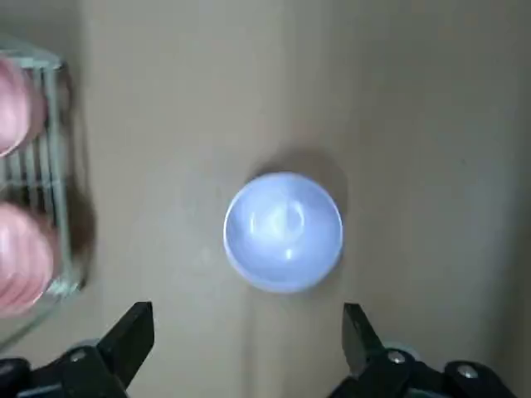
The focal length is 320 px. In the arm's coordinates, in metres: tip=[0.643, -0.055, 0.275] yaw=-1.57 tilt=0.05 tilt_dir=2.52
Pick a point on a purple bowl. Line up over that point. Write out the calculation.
Purple bowl: pixel (284, 230)
Going straight down, the gripper lands at: (269, 209)
Offset right in the picture: about 0.018 m
Offset up in the picture: about -0.027 m
Picture right, in the arm's axes = (cos(yaw), sin(yaw)) = (cos(-1.57), sin(-1.57)) = (0.001, -1.000)
Picture up, in the arm's axes = (-sin(yaw), cos(yaw)) = (1.000, 0.001)
Move = offset right * picture right + offset up * picture up = 0.018 * (0.001, -1.000) + (-0.027) * (1.000, 0.001) = (-0.027, -0.018) m
Target = tip + move = (0.643, -0.055) + (-0.027, -0.018) = (0.616, -0.073) m
Length of the move = sqrt((-0.027)^2 + (-0.018)^2) = 0.032 m
Lined up to begin with (within 0.02 m)? 0.032 >= 0.02, so no
